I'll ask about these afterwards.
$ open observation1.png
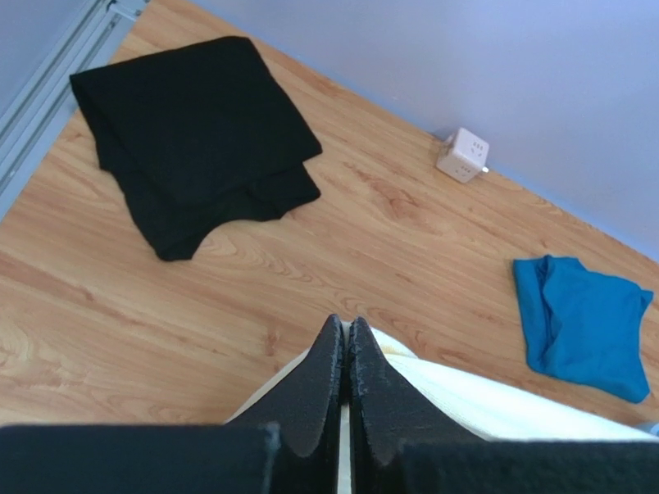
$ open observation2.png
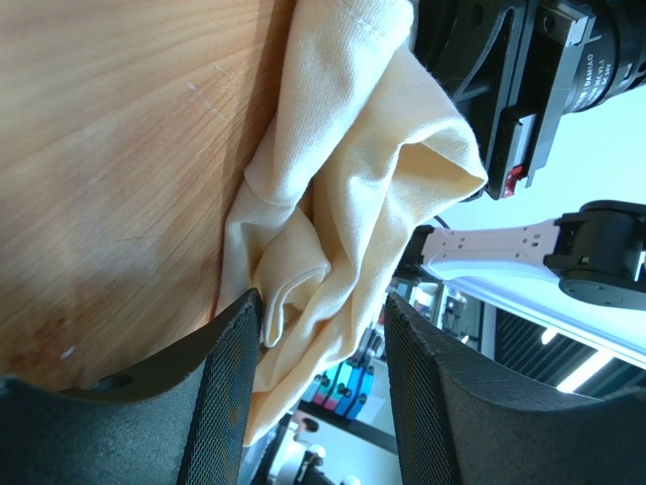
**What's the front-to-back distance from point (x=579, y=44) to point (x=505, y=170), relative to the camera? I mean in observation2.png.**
My estimate is 40 millimeters.

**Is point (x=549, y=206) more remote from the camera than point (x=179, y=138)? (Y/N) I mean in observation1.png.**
Y

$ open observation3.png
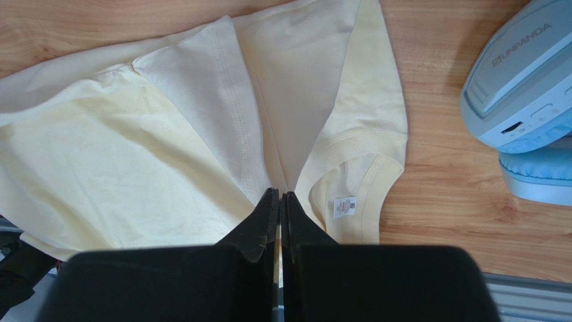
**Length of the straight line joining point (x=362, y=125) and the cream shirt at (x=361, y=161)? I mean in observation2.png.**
Roughly 9 millimeters.

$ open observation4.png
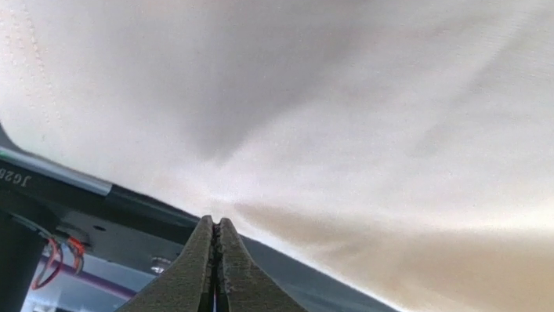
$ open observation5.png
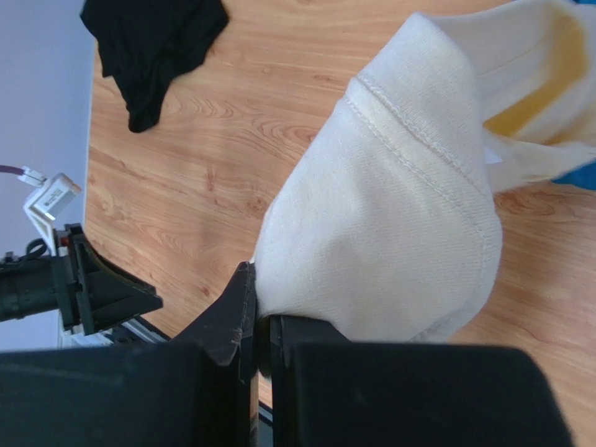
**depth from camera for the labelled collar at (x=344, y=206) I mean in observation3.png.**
The labelled collar at (x=344, y=206) sits about 370 millimeters away.

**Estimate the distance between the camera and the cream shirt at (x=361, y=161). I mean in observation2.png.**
Depth: 116 millimeters.

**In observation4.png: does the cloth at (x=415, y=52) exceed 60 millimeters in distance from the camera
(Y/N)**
Y

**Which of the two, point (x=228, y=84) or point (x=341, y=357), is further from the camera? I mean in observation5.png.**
That's point (x=228, y=84).

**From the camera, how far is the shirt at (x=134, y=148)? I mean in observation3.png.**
I'd say 371 millimeters.

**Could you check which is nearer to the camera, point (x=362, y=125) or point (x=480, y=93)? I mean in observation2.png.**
Going with point (x=362, y=125).

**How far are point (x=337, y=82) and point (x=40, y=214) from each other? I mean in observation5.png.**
Close to 336 millimeters.

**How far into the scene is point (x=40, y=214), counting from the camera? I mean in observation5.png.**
Close to 358 millimeters.

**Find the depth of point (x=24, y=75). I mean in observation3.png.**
That's 334 millimeters.

